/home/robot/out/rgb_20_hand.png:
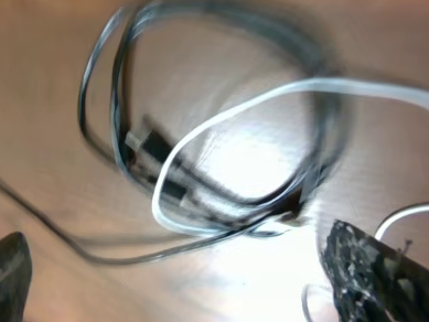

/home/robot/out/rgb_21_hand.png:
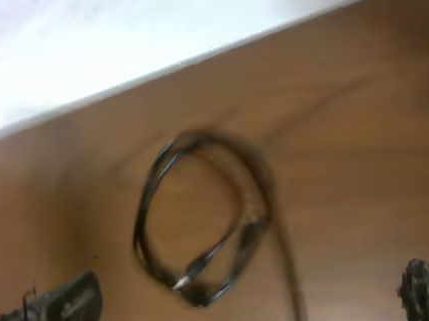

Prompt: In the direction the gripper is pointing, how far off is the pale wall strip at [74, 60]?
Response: About 28.2cm.

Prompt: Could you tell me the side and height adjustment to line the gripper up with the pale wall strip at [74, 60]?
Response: 17.5cm left, 4.4cm up.

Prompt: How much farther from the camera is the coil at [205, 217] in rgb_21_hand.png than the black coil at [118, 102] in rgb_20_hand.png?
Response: 4.7cm.

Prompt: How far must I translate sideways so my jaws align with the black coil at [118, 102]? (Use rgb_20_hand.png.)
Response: 3.8cm left.

